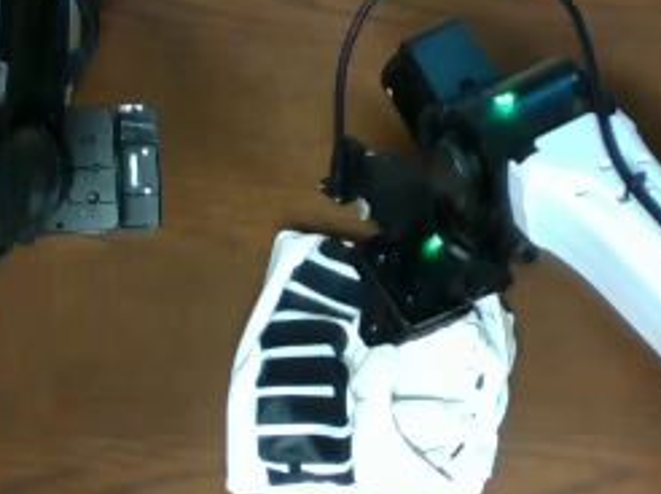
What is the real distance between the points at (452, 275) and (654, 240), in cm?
21.0
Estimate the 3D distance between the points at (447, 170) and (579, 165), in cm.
8.3
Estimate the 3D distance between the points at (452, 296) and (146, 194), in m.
0.213
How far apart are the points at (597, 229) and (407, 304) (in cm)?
20.3
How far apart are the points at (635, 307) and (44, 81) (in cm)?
28.6
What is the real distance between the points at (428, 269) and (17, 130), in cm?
28.7
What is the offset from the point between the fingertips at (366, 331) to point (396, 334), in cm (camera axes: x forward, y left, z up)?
-9.8, -1.4, 0.0
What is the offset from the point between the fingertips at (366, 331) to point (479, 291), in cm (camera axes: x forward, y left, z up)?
-7.3, -6.9, 2.7
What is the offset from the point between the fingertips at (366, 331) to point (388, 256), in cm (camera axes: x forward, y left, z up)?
-9.2, -0.9, 4.8
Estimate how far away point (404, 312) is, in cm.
74.6
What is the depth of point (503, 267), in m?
0.802
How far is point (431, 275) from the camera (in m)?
0.749
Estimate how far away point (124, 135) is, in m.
0.659
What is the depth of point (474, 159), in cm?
62.3
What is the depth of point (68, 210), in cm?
63.8
